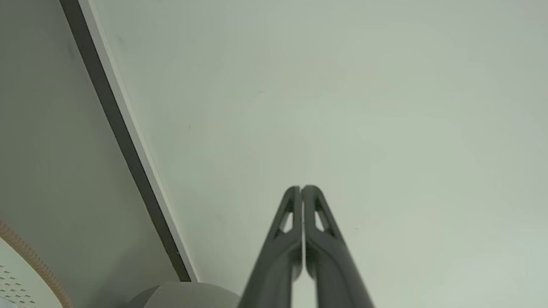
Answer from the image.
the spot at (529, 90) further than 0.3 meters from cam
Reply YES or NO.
YES
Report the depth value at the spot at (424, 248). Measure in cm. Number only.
79.5
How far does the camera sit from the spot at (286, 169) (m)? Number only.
0.732
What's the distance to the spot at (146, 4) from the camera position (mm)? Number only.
596
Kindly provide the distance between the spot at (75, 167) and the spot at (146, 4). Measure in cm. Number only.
36.9
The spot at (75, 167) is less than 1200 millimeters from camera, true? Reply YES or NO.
YES
